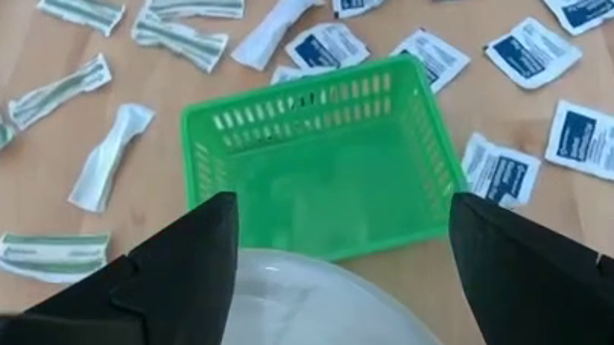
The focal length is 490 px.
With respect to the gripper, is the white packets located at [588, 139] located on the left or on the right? Right.
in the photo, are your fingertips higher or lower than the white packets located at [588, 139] Lower.
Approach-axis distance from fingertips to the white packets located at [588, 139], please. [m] 0.197 meters.
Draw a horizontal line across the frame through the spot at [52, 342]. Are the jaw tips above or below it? Above.
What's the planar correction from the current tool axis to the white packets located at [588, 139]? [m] 0.178 meters to the right, 0.061 meters down.
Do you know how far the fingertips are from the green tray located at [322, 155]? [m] 0.227 meters.
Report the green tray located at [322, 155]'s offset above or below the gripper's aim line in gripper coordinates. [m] 0.080 meters down.
